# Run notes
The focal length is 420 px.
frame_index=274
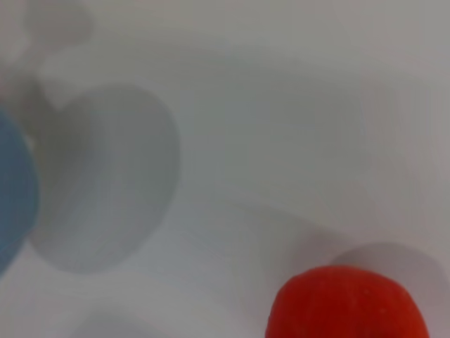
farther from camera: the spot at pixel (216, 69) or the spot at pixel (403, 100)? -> the spot at pixel (216, 69)
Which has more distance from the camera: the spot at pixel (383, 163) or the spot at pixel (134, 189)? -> the spot at pixel (134, 189)
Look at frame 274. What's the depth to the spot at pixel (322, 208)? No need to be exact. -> approximately 12 inches
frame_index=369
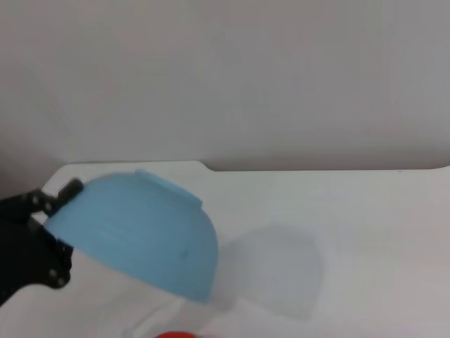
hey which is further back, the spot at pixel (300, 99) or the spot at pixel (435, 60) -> the spot at pixel (300, 99)
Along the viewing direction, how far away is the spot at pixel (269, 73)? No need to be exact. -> approximately 20 inches
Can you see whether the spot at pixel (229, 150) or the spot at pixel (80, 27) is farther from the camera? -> the spot at pixel (229, 150)
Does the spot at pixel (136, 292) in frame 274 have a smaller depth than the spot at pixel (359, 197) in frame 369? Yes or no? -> yes
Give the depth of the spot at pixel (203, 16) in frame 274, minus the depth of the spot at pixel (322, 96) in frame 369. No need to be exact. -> -6 inches
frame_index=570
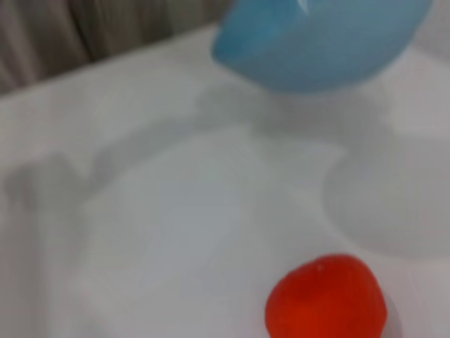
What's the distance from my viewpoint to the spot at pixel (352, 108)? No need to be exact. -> approximately 19 inches
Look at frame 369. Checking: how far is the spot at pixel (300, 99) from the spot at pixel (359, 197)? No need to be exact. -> approximately 5 inches
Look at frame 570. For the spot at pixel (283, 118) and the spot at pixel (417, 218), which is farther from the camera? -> the spot at pixel (283, 118)
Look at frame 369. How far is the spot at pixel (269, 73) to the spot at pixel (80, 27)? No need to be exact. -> approximately 9 inches
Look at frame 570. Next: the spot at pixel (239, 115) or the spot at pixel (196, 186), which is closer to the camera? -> the spot at pixel (196, 186)
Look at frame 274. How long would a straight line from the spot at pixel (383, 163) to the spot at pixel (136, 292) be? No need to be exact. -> approximately 8 inches
